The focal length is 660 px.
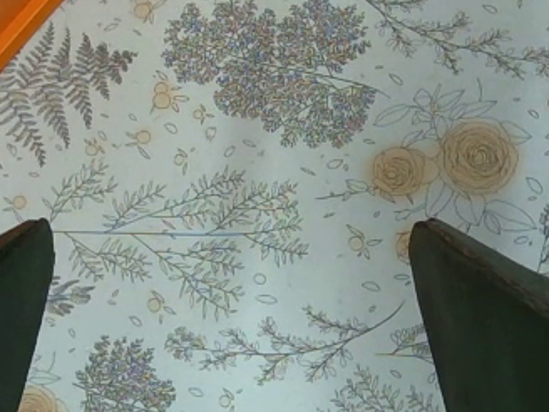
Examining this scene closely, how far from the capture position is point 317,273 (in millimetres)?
354

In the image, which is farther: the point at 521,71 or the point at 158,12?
the point at 158,12

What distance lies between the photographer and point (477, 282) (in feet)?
0.371

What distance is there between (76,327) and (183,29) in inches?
7.28

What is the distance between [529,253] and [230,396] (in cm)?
17.0

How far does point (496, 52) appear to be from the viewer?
0.348 m

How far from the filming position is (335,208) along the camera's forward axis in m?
0.356

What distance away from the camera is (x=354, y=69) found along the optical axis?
361 millimetres

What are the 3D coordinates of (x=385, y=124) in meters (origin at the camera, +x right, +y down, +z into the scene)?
(0.060, -0.044, 0.355)

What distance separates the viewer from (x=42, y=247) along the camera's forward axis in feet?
0.458

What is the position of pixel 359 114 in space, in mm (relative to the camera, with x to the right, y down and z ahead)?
(46, -50, 358)

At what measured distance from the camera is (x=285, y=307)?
356 mm

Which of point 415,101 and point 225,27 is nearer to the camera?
point 415,101

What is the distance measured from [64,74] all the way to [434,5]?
22.3 cm

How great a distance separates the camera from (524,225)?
338 mm

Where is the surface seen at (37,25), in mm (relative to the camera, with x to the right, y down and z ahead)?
(-150, -113, 398)

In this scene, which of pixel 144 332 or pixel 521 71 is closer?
pixel 521 71

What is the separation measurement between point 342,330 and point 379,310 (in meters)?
0.022

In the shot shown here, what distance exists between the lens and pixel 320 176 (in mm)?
359

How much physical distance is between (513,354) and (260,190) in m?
0.269

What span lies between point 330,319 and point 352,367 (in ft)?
0.086
